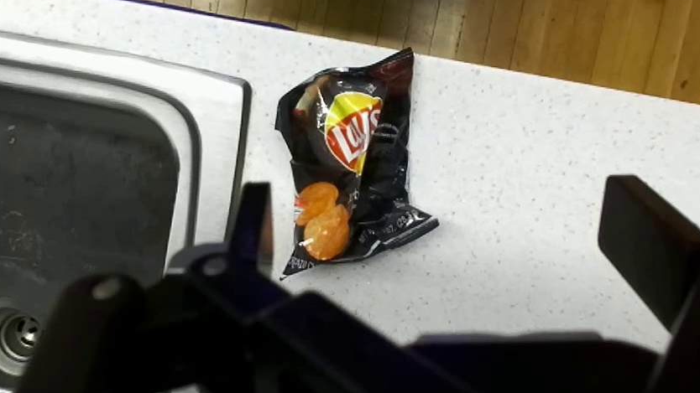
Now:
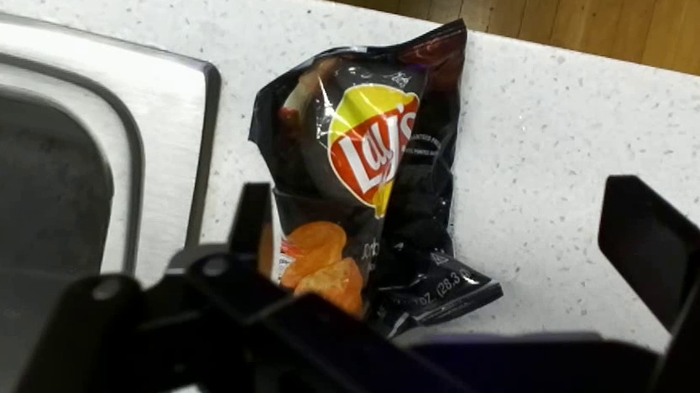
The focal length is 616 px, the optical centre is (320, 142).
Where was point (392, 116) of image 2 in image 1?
[364, 112]
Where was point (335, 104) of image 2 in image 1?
[328, 105]
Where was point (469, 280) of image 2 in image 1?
[418, 217]
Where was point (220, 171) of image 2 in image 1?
[252, 152]
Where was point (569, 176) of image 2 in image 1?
[485, 149]
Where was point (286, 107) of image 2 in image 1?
[297, 108]
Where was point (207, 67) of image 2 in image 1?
[243, 82]
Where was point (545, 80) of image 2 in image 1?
[468, 85]
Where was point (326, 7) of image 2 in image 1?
[321, 41]
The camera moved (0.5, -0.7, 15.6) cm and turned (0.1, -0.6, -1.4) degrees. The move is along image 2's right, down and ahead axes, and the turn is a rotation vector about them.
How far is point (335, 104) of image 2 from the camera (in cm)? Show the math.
Same point in image 1: (328, 105)
Lens distortion: small
Without the rotation = (328, 105) rotated by (-0.1, 0.6, 1.4) degrees = (335, 106)
Disparity in y = 106 - 104 = 2 px, too small to triangulate
Depth by eye ≈ 27.2 cm
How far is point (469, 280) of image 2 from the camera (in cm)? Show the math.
Same point in image 1: (418, 217)
Lens distortion: small
Without the rotation = (418, 217) rotated by (-0.1, 0.6, 1.4) degrees = (423, 221)
Disparity in y = 221 - 280 = -59 px
Pixels from centre = 221 - 142 = 79 px
Depth = (focal length * move down - pixels from centre * move ahead) / disparity = (616 * (-0.7) - 79 * 15.6) / (-59) = (-431.2 - 1232.4) / (-59) = -1663.6 / (-59) = 28.2 cm
